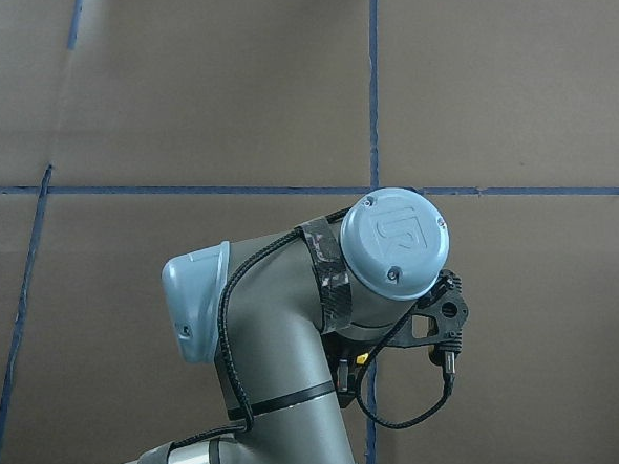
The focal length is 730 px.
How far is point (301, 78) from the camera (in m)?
0.96
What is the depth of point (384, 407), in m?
0.80
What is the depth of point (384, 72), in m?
0.96
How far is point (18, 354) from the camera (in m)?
0.82
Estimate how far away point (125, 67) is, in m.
0.96
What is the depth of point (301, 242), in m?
0.50
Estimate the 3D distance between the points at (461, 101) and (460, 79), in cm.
3.8
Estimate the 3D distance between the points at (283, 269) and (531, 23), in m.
0.66
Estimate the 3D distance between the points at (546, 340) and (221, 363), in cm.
44.8
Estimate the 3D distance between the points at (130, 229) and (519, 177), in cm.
47.7
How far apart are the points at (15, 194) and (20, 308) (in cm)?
15.1
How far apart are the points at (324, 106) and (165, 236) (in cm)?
25.9
